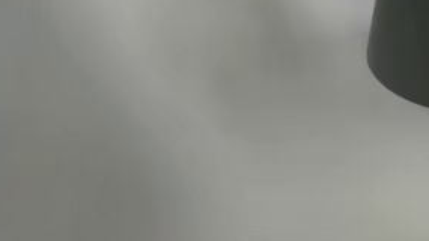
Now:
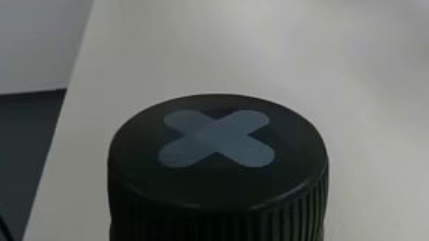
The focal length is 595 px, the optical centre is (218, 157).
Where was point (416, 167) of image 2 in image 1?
[238, 177]
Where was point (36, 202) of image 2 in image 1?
out of view
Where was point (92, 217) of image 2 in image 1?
out of view
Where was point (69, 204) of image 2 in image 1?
out of view
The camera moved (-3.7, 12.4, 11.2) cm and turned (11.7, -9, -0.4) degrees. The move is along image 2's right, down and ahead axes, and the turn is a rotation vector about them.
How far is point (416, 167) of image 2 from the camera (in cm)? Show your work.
Same point in image 1: (238, 177)
Lens distortion: small
Without the rotation = (238, 177) rotated by (-11.7, 9, 0.4) degrees = (335, 303)
Parallax in y = 303 - 167 = 136 px
Pixels from centre = 303 - 157 = 146 px
Depth = (focal length * move down - pixels from centre * move ahead) / parallax = (595 * 12.4 - 146 * 11.2) / 136 = (7378 - 1635.2) / 136 = 5742.8 / 136 = 42.2 cm
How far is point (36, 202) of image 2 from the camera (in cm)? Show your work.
Same point in image 1: out of view, so can't triangulate
Depth by eye: about 40.1 cm
